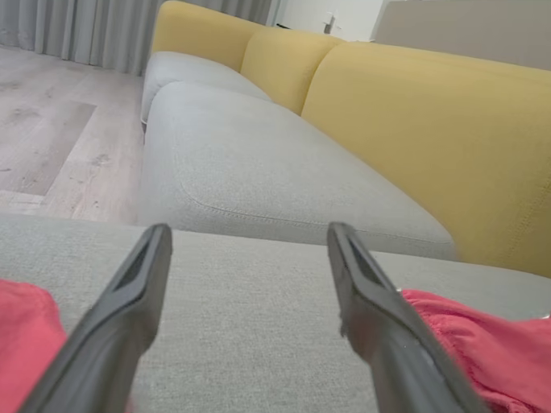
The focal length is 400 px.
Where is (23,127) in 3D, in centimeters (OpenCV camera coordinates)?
(-100.4, -31.6, 149.4)

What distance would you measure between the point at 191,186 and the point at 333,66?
1070 mm

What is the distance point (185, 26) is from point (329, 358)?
8.634 ft

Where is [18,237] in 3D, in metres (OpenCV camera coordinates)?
(-0.214, 0.026, 0.313)

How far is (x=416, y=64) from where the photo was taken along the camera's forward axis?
1090mm

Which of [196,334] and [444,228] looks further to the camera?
[444,228]

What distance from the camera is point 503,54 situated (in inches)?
46.60

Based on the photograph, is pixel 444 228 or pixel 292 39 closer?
pixel 444 228

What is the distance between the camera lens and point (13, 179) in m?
1.11

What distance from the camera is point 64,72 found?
2613 millimetres

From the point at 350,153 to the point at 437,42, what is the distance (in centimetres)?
65.1

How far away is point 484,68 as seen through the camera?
2.967ft

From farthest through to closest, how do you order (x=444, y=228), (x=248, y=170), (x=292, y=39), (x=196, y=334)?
(x=292, y=39) > (x=444, y=228) > (x=248, y=170) > (x=196, y=334)

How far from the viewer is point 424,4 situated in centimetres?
154.3

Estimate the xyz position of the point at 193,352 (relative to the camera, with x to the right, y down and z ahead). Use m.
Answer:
(-0.052, 0.092, 0.246)

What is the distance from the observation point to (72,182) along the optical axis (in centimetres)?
120.5

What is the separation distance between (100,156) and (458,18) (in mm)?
1372

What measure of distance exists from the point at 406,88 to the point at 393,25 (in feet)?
2.66

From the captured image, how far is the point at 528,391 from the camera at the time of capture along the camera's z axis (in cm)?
24.0

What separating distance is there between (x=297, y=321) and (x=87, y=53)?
11.355 feet

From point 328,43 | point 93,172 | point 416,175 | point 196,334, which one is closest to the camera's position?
point 196,334

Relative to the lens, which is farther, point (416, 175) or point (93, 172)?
point (93, 172)

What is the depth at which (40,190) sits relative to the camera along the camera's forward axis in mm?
1110
